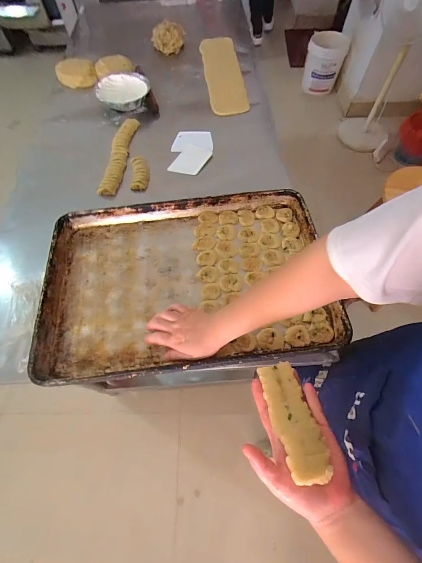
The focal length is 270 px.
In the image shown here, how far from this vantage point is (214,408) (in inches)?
45.69

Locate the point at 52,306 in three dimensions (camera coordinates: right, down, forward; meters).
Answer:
(-0.319, 0.050, 0.547)

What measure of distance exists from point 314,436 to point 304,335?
0.233m

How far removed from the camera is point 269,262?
61.7 cm

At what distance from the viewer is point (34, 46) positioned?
66.39 inches

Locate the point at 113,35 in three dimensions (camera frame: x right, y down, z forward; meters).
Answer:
(-0.413, -1.042, 1.148)

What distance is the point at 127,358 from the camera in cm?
52.4

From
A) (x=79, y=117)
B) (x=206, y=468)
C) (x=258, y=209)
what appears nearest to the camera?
(x=258, y=209)

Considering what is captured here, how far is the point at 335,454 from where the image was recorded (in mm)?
322

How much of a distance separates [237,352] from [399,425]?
0.908 feet

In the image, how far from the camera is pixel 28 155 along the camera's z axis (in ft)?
2.466

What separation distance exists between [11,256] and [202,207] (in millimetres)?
522

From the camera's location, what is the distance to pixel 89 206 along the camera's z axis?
0.834m

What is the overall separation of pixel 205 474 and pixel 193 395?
11.26 inches

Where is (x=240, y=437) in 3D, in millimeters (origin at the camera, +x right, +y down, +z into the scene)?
(119, 620, 1076)

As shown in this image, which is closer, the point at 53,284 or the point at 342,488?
the point at 342,488

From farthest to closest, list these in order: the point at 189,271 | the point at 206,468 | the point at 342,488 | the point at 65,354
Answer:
the point at 206,468
the point at 189,271
the point at 65,354
the point at 342,488

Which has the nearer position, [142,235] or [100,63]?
[142,235]

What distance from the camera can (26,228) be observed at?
736 millimetres

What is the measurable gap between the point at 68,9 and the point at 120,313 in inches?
74.70

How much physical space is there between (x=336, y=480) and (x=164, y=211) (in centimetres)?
58.9

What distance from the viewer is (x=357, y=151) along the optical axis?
178.9cm

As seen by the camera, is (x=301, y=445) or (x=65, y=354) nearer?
(x=301, y=445)
